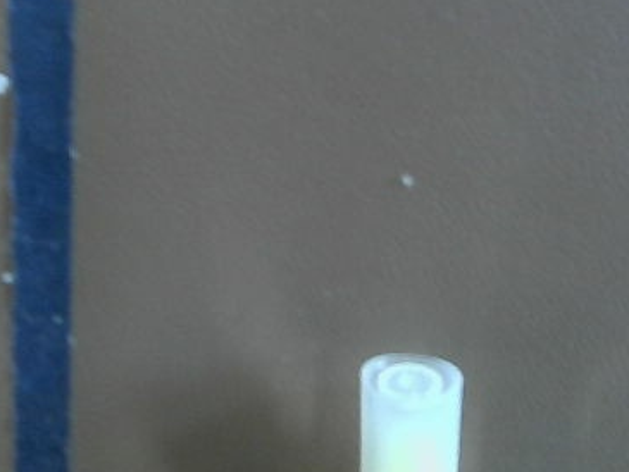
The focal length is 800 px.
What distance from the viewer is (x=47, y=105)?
0.406ft

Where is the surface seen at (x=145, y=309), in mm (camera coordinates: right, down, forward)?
(-28, 12, 133)

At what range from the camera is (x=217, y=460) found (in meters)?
0.141

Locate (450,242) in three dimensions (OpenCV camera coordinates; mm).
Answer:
(22, 1, 127)

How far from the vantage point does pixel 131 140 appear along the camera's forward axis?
125mm

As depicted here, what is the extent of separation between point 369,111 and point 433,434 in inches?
2.04

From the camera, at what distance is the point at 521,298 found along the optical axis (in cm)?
13.0

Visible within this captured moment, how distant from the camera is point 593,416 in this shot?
0.136m

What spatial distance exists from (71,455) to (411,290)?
0.067 meters

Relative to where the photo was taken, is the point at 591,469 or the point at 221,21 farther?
the point at 591,469

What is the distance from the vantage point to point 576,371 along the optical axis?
0.133 metres

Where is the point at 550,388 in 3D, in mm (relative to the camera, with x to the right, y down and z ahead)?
(40, 26, 134)

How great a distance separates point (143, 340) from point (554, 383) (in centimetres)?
6.9

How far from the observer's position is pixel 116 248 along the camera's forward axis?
0.427 feet

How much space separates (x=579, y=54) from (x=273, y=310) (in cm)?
6.3

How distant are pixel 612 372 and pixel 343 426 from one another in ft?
0.152

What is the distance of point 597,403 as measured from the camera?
135 mm

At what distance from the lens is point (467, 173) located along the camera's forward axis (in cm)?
12.4

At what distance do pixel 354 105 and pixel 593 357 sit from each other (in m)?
0.058
